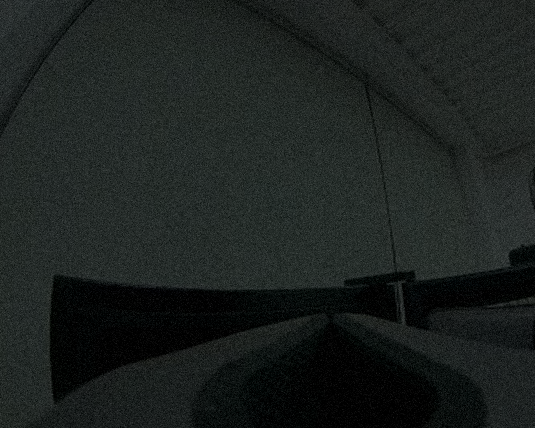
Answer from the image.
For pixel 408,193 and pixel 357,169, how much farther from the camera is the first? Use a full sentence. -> With pixel 357,169 set to zero depth, pixel 408,193 sits at 0.24 m.
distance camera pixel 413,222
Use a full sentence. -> The distance from the camera to pixel 413,222 comes out to 1.49 m.
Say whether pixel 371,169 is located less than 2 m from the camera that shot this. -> Yes
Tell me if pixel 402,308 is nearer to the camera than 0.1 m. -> No
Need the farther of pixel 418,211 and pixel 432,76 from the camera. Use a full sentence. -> Between pixel 418,211 and pixel 432,76, the more distant from the lens is pixel 432,76.
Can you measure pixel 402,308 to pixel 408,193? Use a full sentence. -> The direct distance between pixel 402,308 and pixel 408,193 works out to 1.57 m.
